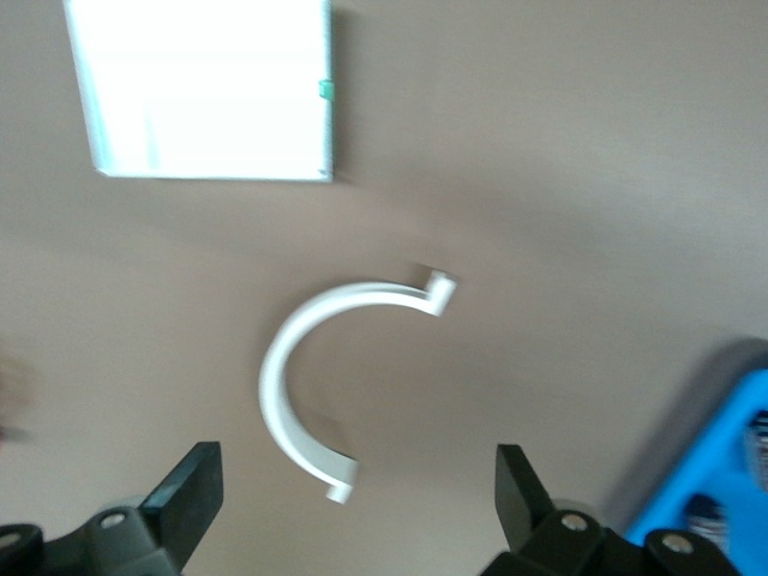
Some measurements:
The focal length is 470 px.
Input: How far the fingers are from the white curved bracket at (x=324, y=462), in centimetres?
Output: It measures 21.0 centimetres.
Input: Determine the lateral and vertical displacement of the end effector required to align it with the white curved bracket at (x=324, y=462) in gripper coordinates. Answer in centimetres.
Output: You'd move 3.9 centimetres left and 8.6 centimetres down.
